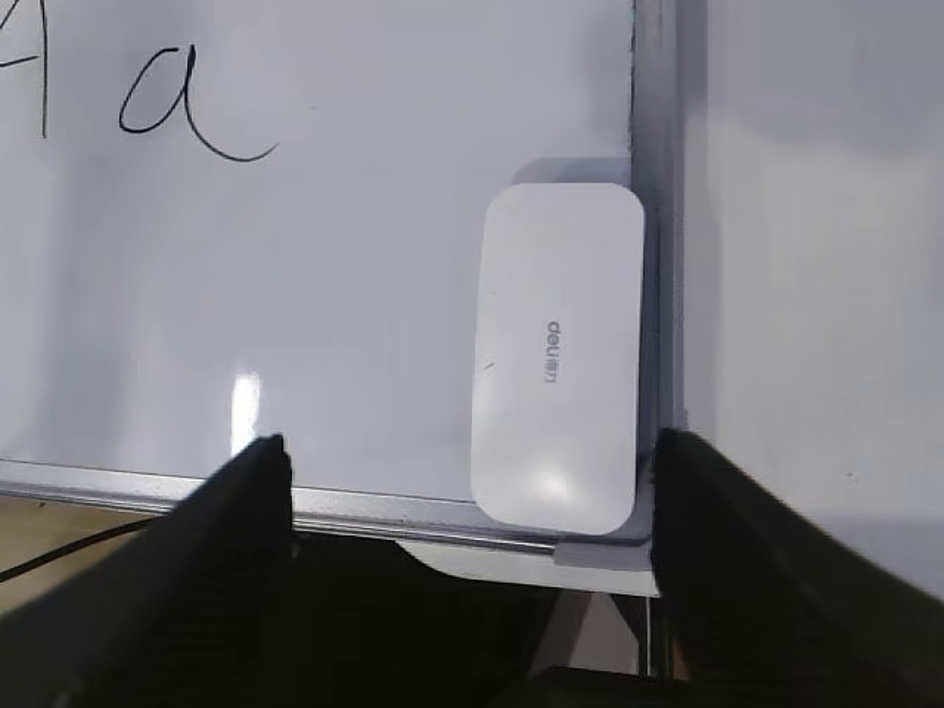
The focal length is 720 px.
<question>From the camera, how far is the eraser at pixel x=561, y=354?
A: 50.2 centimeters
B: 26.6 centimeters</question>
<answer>B</answer>
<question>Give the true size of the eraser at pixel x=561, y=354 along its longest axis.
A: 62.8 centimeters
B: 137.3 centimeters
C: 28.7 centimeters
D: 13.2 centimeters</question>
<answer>D</answer>
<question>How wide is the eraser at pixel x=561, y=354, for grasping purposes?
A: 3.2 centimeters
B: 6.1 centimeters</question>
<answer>B</answer>
